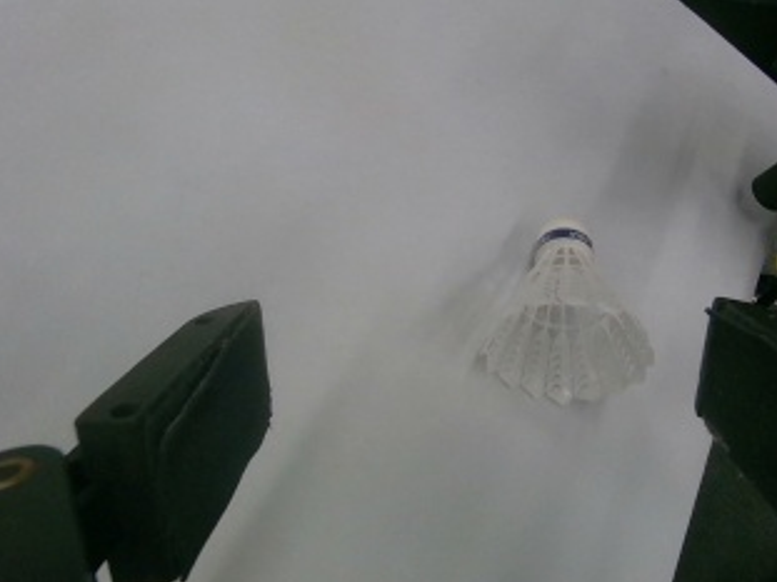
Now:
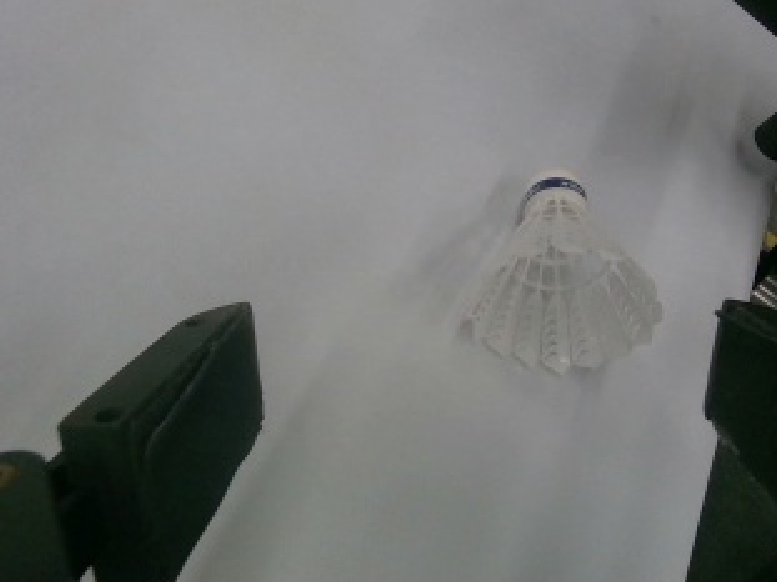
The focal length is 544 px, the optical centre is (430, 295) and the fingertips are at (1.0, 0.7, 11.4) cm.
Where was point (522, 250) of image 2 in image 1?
[531, 299]
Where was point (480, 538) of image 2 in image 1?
[483, 547]
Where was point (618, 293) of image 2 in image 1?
[616, 335]
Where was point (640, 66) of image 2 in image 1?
[649, 115]
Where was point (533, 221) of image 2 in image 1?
[543, 269]
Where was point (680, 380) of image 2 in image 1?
[670, 415]
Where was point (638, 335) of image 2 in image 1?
[633, 375]
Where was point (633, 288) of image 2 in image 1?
[629, 332]
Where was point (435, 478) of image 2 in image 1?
[446, 492]
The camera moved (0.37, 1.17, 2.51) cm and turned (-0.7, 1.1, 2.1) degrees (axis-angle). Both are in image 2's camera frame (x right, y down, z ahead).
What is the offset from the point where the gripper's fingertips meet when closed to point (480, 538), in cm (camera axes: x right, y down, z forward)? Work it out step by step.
Same point in image 1: (483, 547)
Lens distortion: small
Corrected for the turn = (483, 547) rotated by (0.7, -1.1, -2.1) degrees = (481, 537)
Parallax in x = 481 − 480 = 1 px, too small to triangulate
Depth ≈ 17.6 cm
Right of the camera = (x − centre x) × depth ÷ focal length = (480 − 430) × 17.6 ÷ 544 = 1.6 cm
Down from the camera = (y − centre y) × depth ÷ focal length = (538 − 295) × 17.6 ÷ 544 = 7.9 cm
From the fingertips = (right, down, depth) − fingertips = (1.6, 7.9, 17.6) − (1.0, 0.7, 11.4) = (0.6, 7.2, 6.2) cm
Is that point where the fingertips would close? no
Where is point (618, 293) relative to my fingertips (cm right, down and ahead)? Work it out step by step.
Same point in image 1: (616, 335)
Lens distortion: small
Corrected for the turn = (616, 335) rotated by (0.7, -1.1, -2.1) degrees = (605, 321)
Parallax in y = 321 − 293 = 28 px
Pixels from centre = 321 − 295 = 26 px
Depth = (focal length × move down − pixels from centre × move ahead) ÷ parallax = (544 × 1.17 − 26 × 2.51) ÷ 28 = (636.48 − 65.26) ÷ 28 = 571.22 ÷ 28 = 20.4 cm
Right of the camera = (x − centre x) × depth ÷ focal length = (618 − 430) × 20.4 ÷ 544 = 7.0 cm
Down from the camera = (y − centre y) × depth ÷ focal length = (293 − 295) × 20.4 ÷ 544 = -0.1 cm
From the fingertips = (right, down, depth) − fingertips = (7.0, -0.1, 20.4) − (1.0, 0.7, 11.4) = (6.0, -0.8, 9.0) cm
Is that point where the fingertips would close? no
